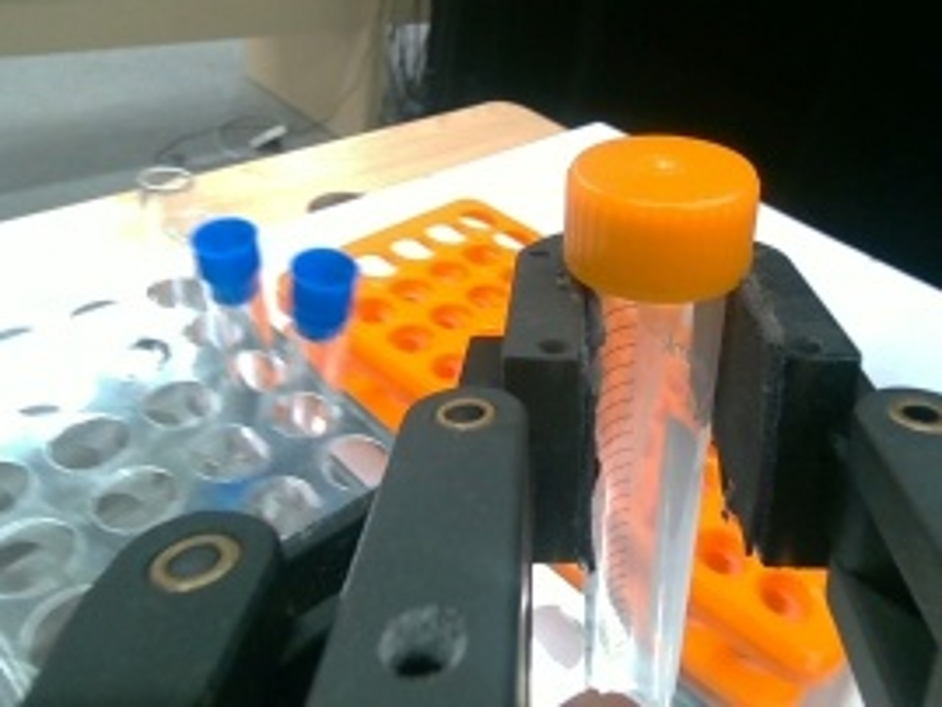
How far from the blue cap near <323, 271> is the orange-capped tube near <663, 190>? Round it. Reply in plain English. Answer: That's roughly 5 in.
